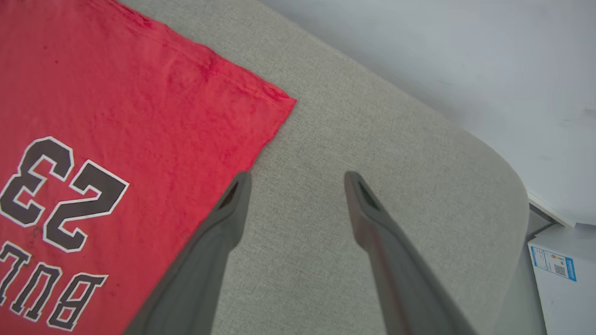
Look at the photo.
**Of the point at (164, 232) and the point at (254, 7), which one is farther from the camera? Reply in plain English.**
My answer is the point at (254, 7).

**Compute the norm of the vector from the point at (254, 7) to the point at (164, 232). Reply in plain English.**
26.0 cm or so.

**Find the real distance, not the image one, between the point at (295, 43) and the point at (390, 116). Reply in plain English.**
It's about 14.1 cm.

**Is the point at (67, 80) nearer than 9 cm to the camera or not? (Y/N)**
N

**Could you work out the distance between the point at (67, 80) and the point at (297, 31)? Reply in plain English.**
It's about 23.9 cm.

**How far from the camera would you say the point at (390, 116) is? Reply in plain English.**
Somewhere near 28.3 cm.

